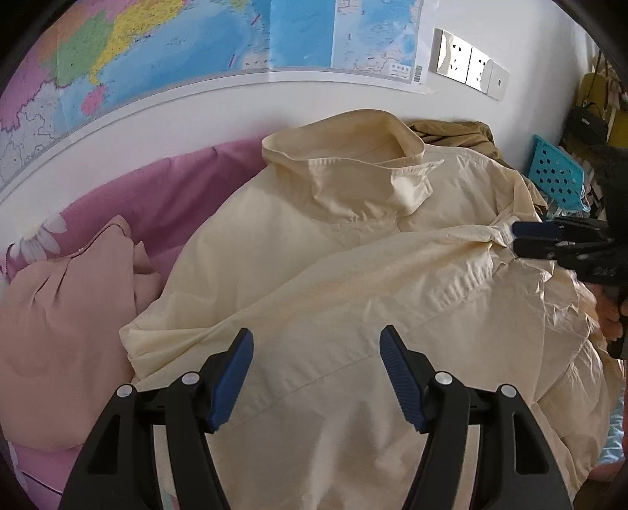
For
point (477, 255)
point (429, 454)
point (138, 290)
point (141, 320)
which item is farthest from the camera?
point (477, 255)

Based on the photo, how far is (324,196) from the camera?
21.0 cm

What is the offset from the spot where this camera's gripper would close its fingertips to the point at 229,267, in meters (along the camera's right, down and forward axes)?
(-0.064, -0.036, 0.046)

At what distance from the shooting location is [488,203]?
0.248m

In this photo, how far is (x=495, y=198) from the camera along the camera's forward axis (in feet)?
0.837

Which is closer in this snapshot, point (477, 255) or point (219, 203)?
point (477, 255)

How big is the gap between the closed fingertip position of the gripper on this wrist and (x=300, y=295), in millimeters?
28

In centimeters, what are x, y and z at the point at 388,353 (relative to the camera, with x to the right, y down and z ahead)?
(3.4, 3.8, 10.1)

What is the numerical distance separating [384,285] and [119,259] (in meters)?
0.213

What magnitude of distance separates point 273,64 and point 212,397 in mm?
293

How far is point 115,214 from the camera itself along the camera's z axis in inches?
8.39

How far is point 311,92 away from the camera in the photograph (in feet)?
0.761

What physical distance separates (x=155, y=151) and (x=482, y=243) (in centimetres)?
35.5

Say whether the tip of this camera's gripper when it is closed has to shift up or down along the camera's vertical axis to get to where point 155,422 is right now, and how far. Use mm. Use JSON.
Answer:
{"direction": "down", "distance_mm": 19}

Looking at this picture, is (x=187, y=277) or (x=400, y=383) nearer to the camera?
(x=400, y=383)

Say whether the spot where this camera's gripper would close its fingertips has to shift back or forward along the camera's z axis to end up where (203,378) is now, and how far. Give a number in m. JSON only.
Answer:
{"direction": "back", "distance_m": 0.057}

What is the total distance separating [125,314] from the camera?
5.08 inches

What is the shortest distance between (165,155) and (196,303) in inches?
7.44

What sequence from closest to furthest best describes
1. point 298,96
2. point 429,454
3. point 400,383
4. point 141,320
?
point 429,454 < point 400,383 < point 141,320 < point 298,96

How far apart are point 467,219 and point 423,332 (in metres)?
0.174

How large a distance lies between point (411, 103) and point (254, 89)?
235mm

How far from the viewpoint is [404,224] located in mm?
235

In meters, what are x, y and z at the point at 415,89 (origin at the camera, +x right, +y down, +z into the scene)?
(0.152, -0.272, 0.264)

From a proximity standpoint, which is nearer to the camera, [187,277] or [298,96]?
[187,277]

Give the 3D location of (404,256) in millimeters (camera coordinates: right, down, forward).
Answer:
(65, -10, 166)

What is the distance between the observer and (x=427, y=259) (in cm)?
17.0

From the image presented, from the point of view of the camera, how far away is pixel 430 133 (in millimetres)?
299
